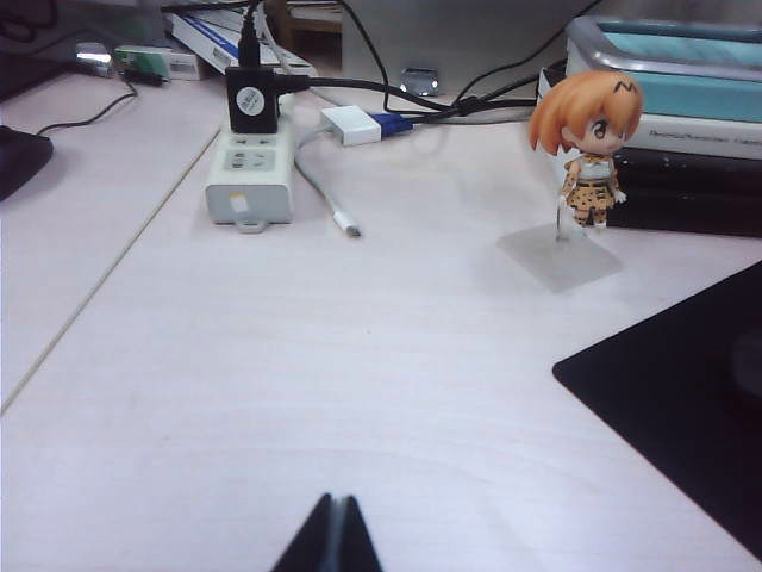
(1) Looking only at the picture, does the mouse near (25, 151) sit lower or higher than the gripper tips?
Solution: higher
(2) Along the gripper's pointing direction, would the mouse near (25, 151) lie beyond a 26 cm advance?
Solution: yep
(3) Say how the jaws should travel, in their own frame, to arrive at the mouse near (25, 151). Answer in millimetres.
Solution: left: 276 mm / down: 32 mm / forward: 349 mm
